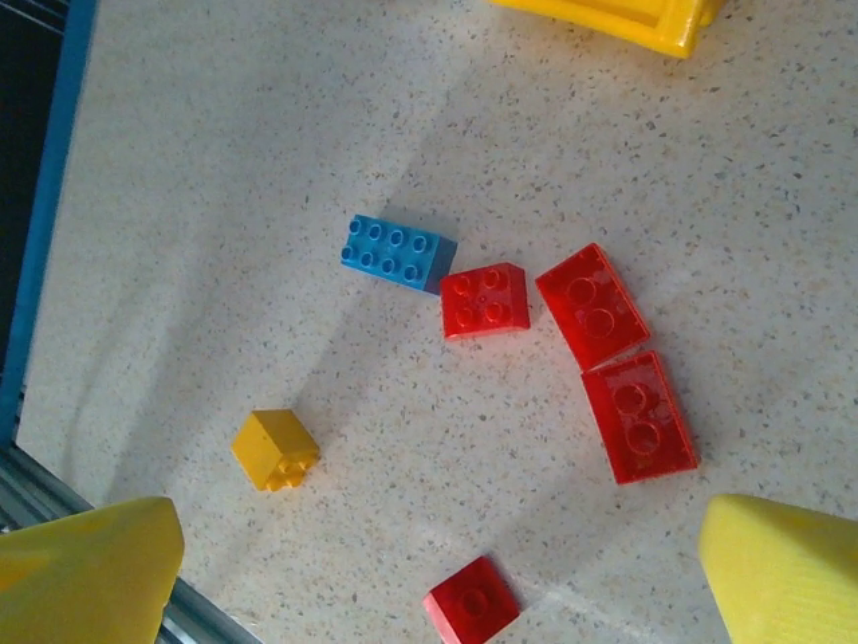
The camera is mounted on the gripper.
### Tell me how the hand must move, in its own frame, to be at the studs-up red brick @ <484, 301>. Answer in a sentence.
Shift 0.024 m right, 0.031 m down and 0.169 m forward.

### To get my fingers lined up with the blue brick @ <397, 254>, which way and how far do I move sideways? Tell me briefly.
Around 0.021 m left.

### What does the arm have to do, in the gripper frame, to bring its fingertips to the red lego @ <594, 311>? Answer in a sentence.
Using the gripper's own axes, the move from the fingertips to the red lego @ <594, 311> is 0.068 m right, 0.021 m down and 0.137 m forward.

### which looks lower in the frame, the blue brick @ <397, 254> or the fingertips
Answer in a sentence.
The fingertips are lower in the frame.

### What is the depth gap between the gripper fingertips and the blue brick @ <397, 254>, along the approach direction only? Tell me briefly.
Approximately 0.209 m.

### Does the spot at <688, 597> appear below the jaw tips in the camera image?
Yes.

